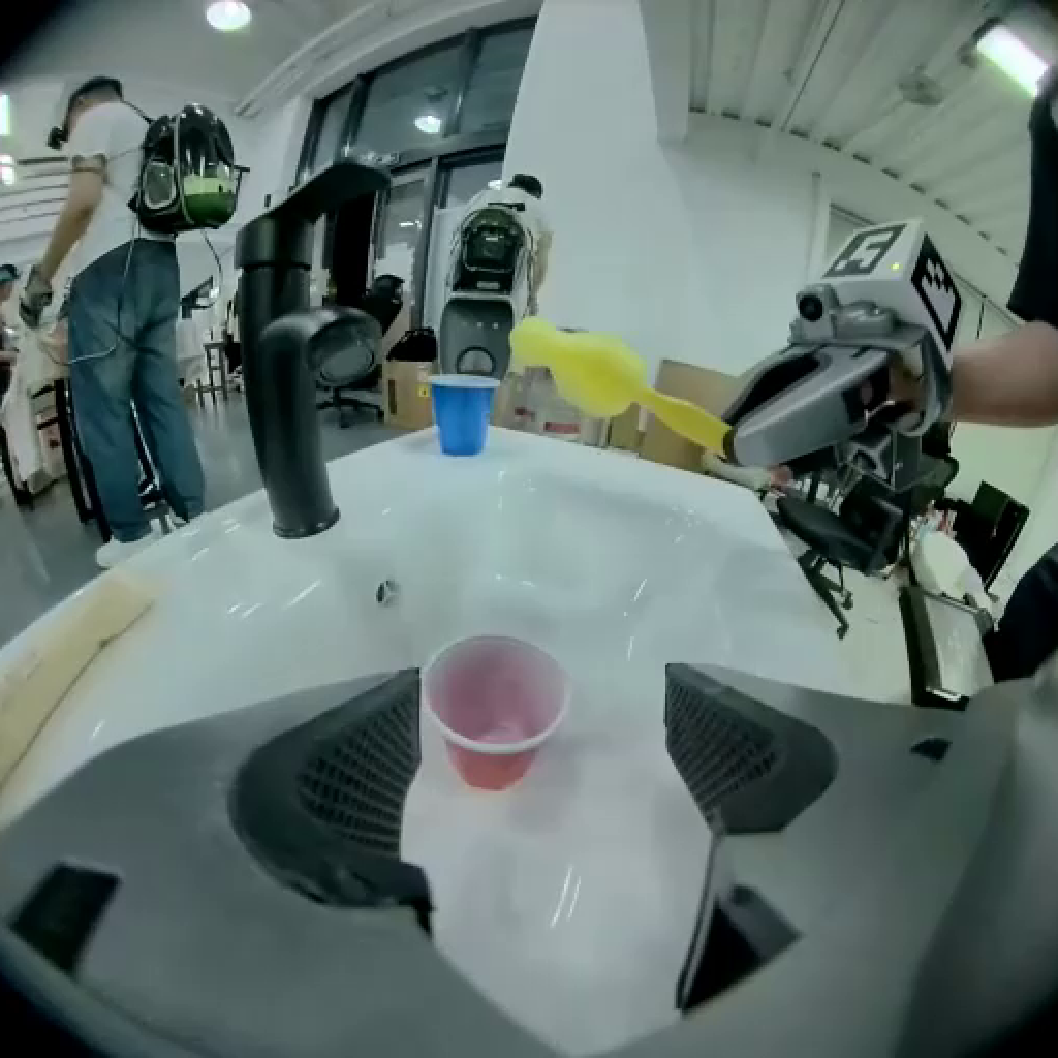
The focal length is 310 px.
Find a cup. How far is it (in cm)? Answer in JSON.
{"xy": [461, 397], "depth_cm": 28.4}
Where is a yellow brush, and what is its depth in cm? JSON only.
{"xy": [600, 372], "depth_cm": 11.1}
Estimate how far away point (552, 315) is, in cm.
212.4
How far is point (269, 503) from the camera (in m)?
0.150
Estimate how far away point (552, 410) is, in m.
1.669
